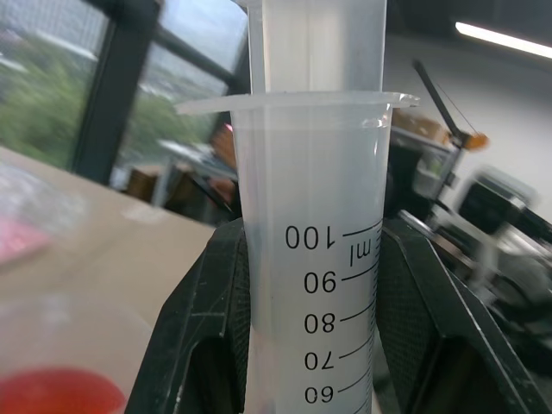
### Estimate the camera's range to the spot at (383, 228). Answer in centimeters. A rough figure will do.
~9 cm

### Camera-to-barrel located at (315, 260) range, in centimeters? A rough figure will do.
~8 cm

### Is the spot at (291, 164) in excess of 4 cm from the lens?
Yes

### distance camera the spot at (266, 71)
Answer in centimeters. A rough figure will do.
~8 cm

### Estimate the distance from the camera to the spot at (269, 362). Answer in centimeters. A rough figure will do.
~9 cm

